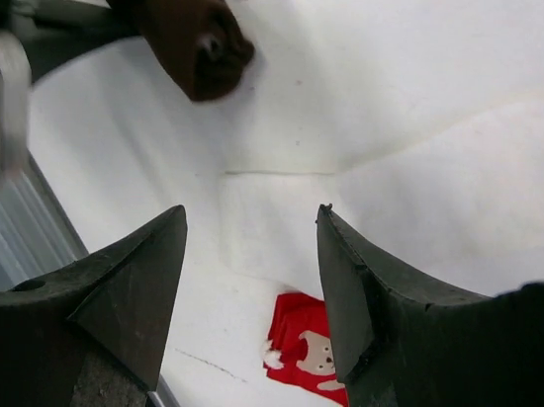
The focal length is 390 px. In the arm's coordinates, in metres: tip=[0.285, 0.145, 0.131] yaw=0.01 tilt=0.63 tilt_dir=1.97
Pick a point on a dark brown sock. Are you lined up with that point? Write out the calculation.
Dark brown sock: at (182, 16)
Where the gripper would land if lowered straight down: (306, 143)
Offset right in the image ≈ -0.051 m
Offset up in the image ≈ 0.077 m
Image right, in the arm's axes = (cos(yaw), sin(yaw)) = (cos(0.01), sin(0.01)) = (1.000, 0.010)
Image up, in the arm's axes = (-sin(yaw), cos(yaw)) = (-0.010, 1.000)
Move = offset right · image right + offset up · image up = -0.051 · (1.000, 0.010) + 0.077 · (-0.010, 1.000) = (-0.052, 0.076) m
Goal = tip + move = (0.285, 0.145) + (-0.052, 0.076) = (0.233, 0.221) m
Distance to move = √((-0.052)² + 0.076²) = 0.092 m
Lined up (within 0.02 m)? 0.092 ≥ 0.02, so no
